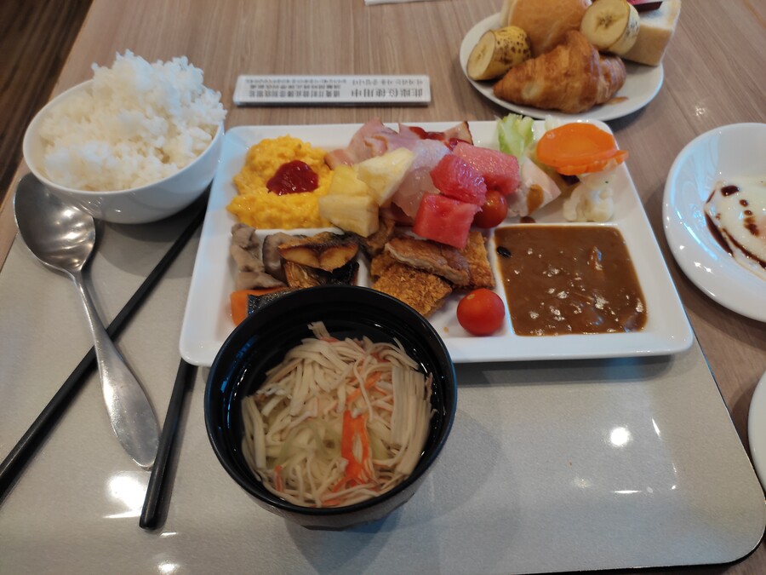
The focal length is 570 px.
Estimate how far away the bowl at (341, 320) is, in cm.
26.3
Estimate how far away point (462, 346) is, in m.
0.348
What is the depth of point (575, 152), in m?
0.360
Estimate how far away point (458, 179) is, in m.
0.330
